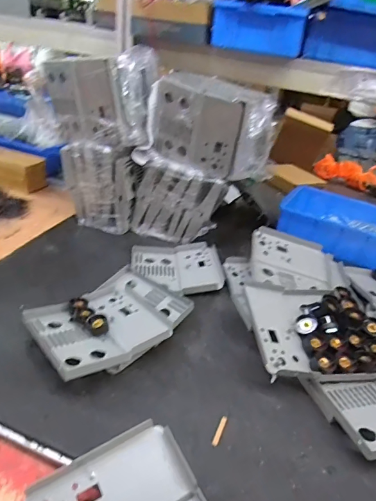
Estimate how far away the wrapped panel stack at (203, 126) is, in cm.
77.7
